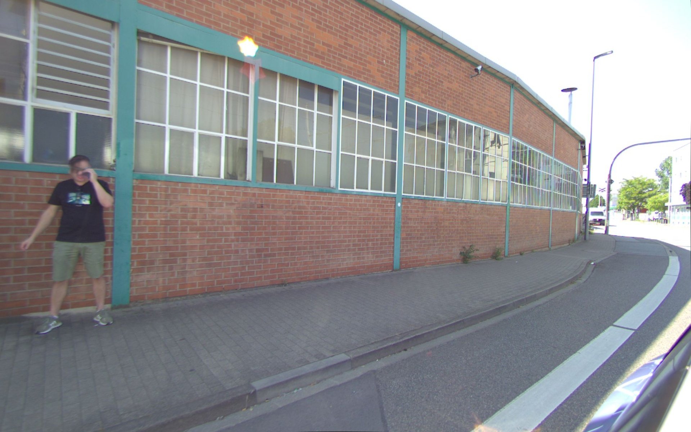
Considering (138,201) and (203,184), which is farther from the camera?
(203,184)

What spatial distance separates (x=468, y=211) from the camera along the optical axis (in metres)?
9.31

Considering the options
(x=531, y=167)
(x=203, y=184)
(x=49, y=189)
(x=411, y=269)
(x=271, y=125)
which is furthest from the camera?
(x=531, y=167)

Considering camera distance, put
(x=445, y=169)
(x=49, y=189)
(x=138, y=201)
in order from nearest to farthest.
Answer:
(x=49, y=189)
(x=138, y=201)
(x=445, y=169)

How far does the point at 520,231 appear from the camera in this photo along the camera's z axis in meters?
11.5

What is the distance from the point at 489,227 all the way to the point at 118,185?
896 cm

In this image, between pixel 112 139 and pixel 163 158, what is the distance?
61cm

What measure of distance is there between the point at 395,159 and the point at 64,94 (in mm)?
5440

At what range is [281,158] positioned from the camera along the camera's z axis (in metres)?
5.98

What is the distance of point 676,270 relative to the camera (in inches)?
387

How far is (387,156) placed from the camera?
832 centimetres

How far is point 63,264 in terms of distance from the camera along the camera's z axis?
11.8 feet

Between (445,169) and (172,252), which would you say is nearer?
(172,252)

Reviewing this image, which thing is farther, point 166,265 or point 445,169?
point 445,169

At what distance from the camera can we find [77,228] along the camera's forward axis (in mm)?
3604

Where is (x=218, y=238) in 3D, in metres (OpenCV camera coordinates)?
(-1.74, 0.36, 5.09)

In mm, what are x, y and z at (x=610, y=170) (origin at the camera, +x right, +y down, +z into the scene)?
(19523, -2913, 25887)

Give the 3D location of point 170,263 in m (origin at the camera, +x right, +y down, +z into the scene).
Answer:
(-2.24, 0.65, 4.68)

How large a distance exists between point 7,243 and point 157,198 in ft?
4.88

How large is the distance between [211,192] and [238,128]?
1097 millimetres

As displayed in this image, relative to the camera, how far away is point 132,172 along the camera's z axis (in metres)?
4.37

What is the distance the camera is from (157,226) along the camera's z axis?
458cm

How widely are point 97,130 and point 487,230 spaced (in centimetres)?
910
